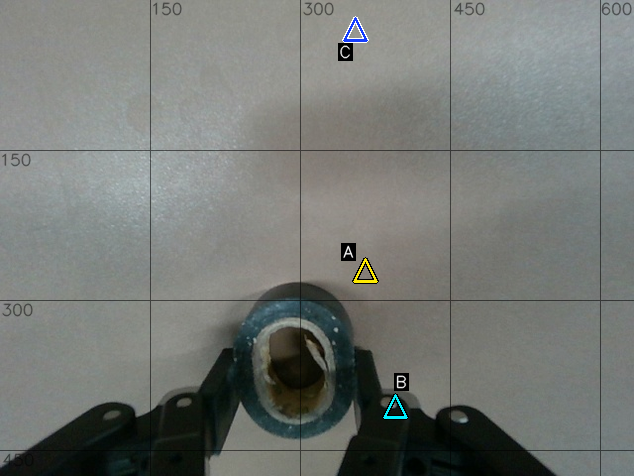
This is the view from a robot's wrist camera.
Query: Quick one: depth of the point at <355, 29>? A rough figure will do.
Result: around 5 inches
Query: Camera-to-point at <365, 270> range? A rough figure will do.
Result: around 6 inches
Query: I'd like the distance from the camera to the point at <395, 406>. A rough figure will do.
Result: around 4 inches
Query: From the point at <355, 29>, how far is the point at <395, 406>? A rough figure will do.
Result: around 5 inches
